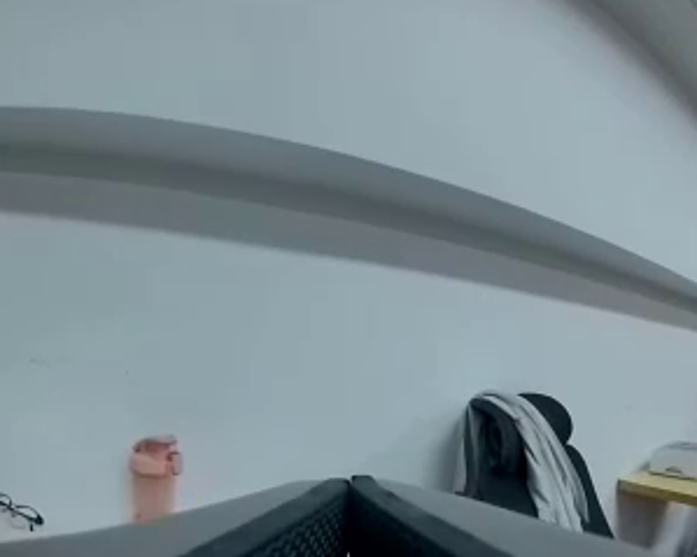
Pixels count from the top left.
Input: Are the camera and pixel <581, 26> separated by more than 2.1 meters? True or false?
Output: False.
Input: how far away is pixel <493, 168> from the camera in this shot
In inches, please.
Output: The camera sees pixel <493, 168> at a depth of 30.2 inches.
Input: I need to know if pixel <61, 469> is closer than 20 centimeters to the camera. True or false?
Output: False.
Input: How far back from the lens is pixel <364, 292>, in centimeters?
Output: The range from the camera to pixel <364, 292> is 76.6 centimeters.
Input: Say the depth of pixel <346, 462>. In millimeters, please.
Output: Along the camera's viewing axis, pixel <346, 462> is 670 millimeters out.
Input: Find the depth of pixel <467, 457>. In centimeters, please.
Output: The distance between the lens and pixel <467, 457> is 68.1 centimeters.
